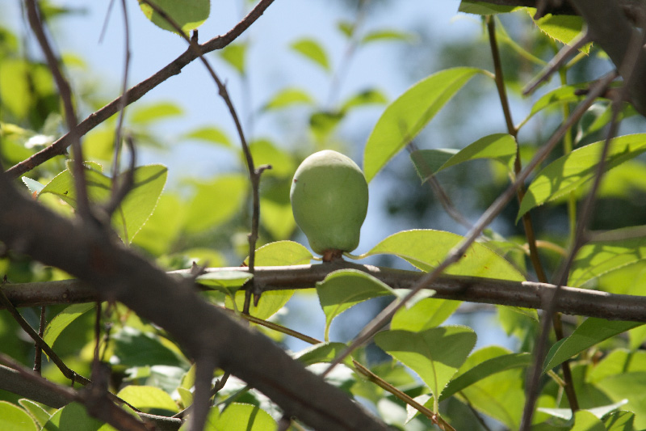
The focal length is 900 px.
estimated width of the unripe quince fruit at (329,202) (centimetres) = 3.3
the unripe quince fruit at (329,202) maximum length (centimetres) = 4.7
